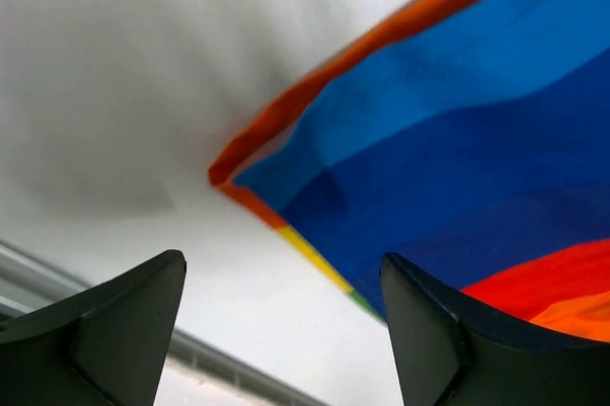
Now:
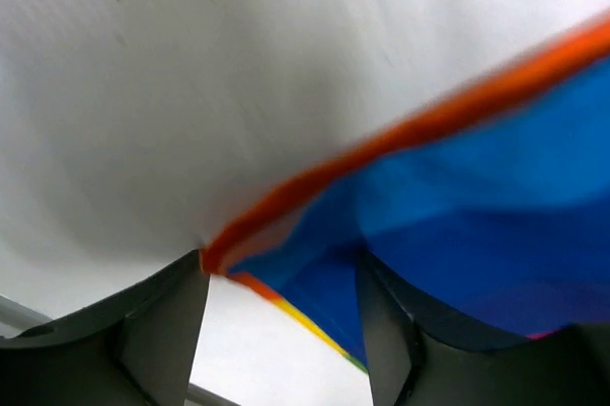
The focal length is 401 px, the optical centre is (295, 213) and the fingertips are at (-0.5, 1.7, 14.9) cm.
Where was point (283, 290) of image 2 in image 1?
[285, 212]
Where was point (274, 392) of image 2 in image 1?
[286, 353]
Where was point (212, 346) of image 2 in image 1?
[218, 297]
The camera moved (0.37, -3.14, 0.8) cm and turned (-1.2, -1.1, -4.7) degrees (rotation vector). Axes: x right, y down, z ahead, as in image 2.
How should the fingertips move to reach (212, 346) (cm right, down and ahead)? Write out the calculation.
In image 1: (218, 297)
Lens distortion: small
With the camera's turn undone = (218, 297) rotated by (1.2, 1.1, 4.7) degrees = (220, 282)
Disparity in y = 282 − 346 = -64 px
Pixels from centre = 282 − 213 = 69 px
Depth = (focal length × move down − pixels from centre × move ahead) / disparity = (401 × (-3.14) − 69 × 0.8) / (-64) = (-1259.14 − 55.2) / (-64) = -1314.34 / (-64) = 20.5 cm
Right of the camera = (x − centre x) × depth / focal length = (212 − 295) × 20.5 / 401 = -4.2 cm
Down from the camera = (y − centre y) × depth / focal length = (346 − 213) × 20.5 / 401 = 6.8 cm
From the fingertips = (right, down, depth) − fingertips = (-4.2, 6.8, 20.5) − (-0.5, 1.7, 14.9) = (-3.7, 5.1, 5.6) cm
Between the fingers? no
